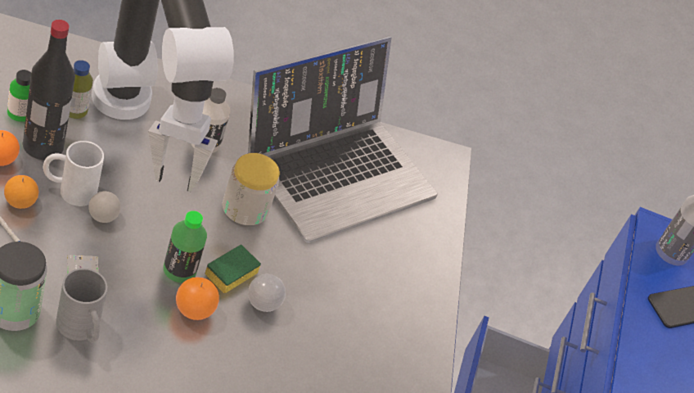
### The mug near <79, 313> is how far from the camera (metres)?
2.16

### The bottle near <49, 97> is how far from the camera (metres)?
2.34

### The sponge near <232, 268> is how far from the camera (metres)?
2.37

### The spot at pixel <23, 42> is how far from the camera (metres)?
2.65

